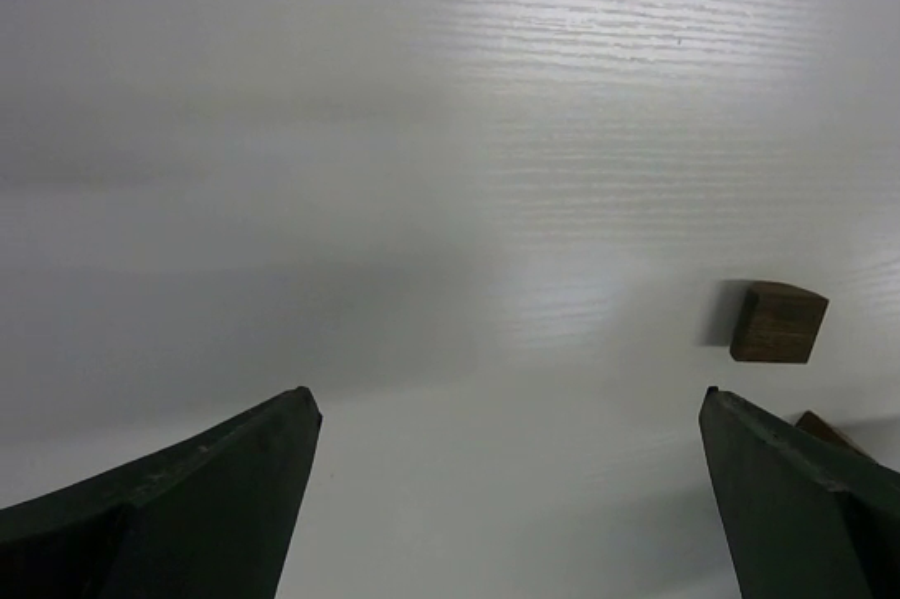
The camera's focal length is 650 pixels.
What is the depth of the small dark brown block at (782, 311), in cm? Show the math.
Physical size ~ 3.2 cm
Opposite edges: (768, 361), (790, 285)
Size in pixels = sqrt((790 - 768)**2 + (361 - 285)**2) = 79 px
Distance from the camera = focal length * physical size / size in pixels = 650 * 3.2 / 79 = 26.3 cm
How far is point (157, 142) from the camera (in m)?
0.188
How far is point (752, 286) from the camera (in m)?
0.258
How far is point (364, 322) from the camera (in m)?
0.229
